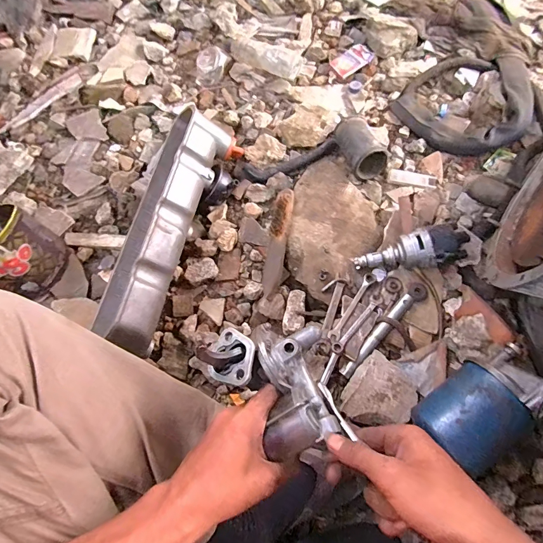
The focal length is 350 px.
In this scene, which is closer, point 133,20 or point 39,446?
point 39,446

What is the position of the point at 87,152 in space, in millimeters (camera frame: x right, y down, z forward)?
(-434, -283, 845)

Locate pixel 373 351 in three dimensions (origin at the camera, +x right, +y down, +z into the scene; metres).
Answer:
(0.176, 0.136, 0.601)

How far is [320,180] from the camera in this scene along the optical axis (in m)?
0.759

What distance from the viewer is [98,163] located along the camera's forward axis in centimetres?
82.3

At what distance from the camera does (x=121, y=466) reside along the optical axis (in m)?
0.352

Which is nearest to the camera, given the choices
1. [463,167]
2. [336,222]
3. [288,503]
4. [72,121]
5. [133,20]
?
[288,503]

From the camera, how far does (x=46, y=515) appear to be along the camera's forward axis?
11.73 inches

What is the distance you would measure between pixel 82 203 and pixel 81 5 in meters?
0.739

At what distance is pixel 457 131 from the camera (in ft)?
2.493

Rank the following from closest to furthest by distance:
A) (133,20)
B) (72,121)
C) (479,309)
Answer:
(479,309), (72,121), (133,20)

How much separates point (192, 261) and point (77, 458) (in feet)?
1.375

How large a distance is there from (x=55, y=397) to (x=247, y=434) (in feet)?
0.579

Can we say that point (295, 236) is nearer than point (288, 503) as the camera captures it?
No

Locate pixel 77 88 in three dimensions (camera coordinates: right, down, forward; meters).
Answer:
(-0.499, -0.473, 0.917)

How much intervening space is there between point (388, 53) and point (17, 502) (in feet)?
3.451

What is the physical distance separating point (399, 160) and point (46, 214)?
0.770 metres

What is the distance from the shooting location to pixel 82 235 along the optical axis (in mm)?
740

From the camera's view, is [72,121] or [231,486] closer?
[231,486]

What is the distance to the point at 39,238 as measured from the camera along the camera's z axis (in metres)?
0.634

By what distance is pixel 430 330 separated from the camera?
2.005 feet

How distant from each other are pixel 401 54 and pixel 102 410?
3.242 feet

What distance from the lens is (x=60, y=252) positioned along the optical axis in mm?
680
